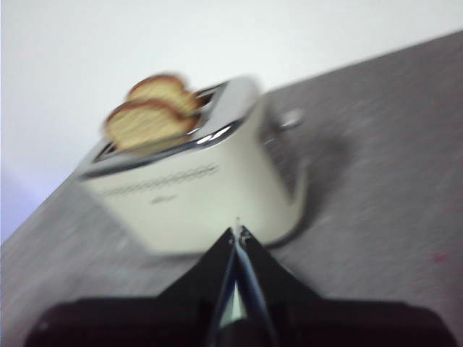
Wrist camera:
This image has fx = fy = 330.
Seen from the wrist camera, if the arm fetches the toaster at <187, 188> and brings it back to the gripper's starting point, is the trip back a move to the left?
No
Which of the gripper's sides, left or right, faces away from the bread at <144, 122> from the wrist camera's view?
Right
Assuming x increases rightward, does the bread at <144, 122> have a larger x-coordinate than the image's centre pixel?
No
